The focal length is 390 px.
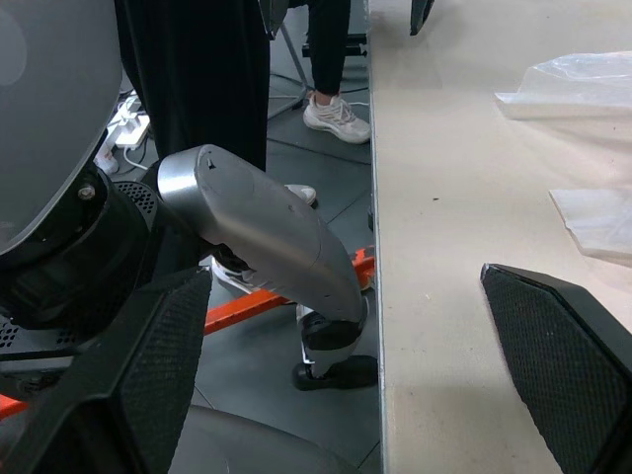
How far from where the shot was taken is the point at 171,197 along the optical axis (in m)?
0.295

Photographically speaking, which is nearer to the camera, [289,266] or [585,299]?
[585,299]

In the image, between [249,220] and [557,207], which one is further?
[249,220]

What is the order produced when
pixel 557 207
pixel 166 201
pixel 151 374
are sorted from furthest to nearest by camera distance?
pixel 166 201 → pixel 557 207 → pixel 151 374

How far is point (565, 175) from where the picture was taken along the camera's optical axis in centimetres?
14.2

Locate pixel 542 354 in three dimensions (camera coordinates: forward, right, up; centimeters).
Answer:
(7.6, 4.6, -2.3)

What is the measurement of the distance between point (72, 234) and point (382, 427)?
0.169 m

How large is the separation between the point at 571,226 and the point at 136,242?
207 millimetres

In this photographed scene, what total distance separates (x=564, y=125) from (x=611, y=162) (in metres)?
0.024

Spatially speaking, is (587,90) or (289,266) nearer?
(587,90)

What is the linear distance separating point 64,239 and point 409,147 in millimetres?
163

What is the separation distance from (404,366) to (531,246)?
59mm

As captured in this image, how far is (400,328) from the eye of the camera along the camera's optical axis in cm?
10.4

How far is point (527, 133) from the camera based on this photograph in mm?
158

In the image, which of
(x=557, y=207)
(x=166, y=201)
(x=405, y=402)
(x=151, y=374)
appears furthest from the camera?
(x=166, y=201)

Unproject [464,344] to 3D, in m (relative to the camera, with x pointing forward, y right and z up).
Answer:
(0.100, 0.040, -0.028)

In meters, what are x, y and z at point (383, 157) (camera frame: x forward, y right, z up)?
(0.155, 0.029, 0.031)

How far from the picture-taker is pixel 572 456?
6.8cm

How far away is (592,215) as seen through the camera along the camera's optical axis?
12.8 cm

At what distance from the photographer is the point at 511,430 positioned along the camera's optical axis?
0.290 ft

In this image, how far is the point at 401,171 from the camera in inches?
5.85

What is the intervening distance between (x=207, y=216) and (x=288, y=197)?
0.099 m

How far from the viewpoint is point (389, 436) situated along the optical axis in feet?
0.291
